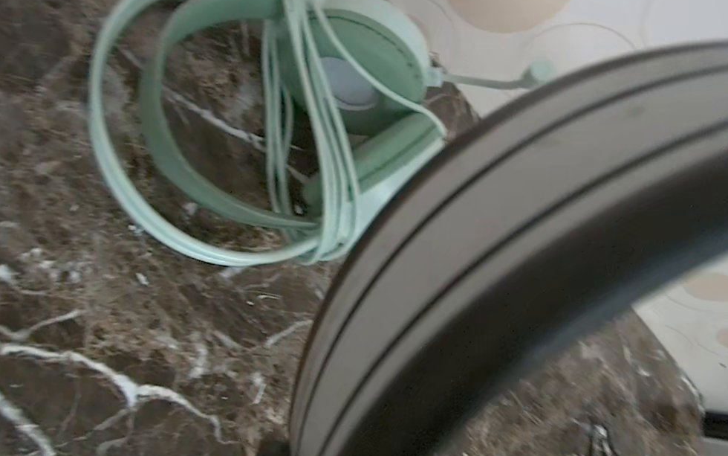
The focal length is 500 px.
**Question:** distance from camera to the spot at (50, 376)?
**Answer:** 241 millimeters

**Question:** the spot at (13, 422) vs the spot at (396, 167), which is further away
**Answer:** The spot at (396, 167)

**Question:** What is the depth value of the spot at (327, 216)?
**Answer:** 288 millimeters

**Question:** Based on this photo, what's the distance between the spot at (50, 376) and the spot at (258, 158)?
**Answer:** 174 millimeters

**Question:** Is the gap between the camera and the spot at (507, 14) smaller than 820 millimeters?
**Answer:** Yes

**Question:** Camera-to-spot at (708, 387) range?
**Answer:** 821 millimeters

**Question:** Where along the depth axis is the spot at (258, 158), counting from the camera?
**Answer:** 339 millimeters

